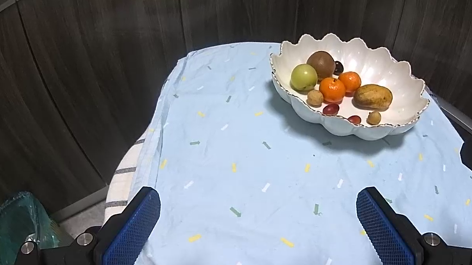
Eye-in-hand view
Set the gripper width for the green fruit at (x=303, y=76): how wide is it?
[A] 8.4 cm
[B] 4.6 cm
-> [B] 4.6 cm
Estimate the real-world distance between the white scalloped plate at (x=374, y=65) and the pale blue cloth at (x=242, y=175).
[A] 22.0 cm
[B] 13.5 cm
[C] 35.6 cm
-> [C] 35.6 cm
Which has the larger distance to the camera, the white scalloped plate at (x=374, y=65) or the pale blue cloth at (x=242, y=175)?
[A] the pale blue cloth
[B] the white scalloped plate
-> [B] the white scalloped plate
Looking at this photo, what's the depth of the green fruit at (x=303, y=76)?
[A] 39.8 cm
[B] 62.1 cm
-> [A] 39.8 cm
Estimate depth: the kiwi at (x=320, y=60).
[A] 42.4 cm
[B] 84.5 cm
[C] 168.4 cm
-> [A] 42.4 cm
